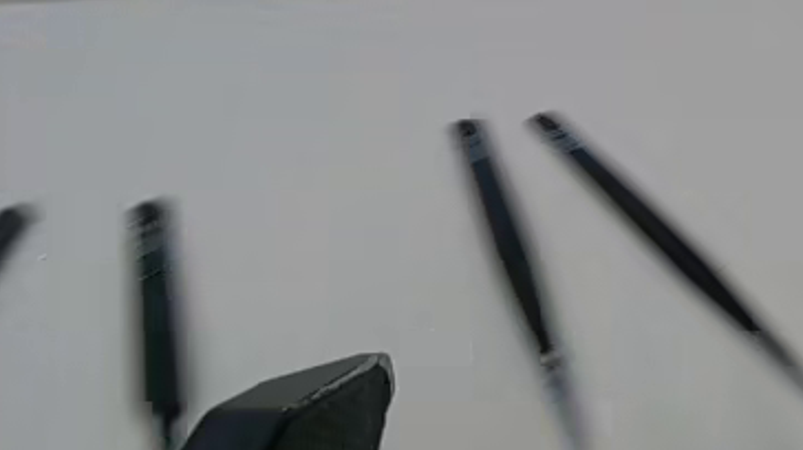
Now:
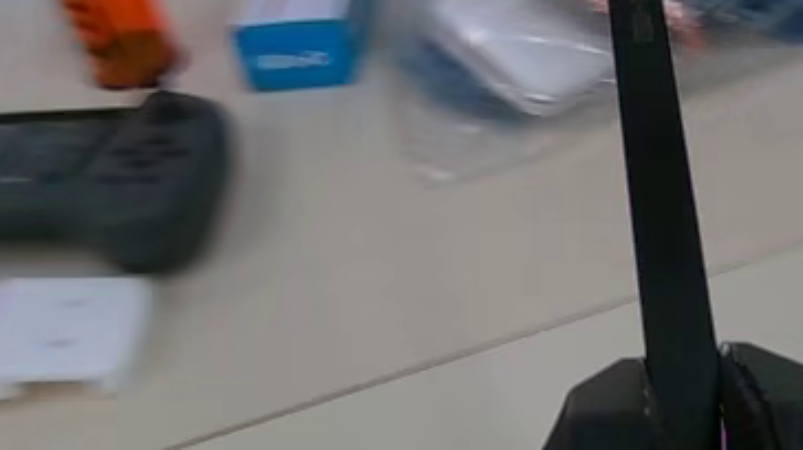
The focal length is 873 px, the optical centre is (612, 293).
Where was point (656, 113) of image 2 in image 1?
moved
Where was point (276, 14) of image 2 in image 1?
out of view
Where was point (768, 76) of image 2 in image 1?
out of view
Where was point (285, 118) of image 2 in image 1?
out of view
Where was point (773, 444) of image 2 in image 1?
on the gripper
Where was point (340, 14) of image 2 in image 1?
out of view
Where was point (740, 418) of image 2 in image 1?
on the gripper
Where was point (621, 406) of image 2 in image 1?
on the gripper
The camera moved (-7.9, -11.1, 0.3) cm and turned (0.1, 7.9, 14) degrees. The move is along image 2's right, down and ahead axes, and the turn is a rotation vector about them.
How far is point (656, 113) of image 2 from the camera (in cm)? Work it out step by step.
Match in image 1: it moved, so can't triangulate
Depth by eye ≈ 11.1 cm
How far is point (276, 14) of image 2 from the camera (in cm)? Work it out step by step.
Match in image 1: out of view, so can't triangulate
Depth by eye ≈ 41.7 cm
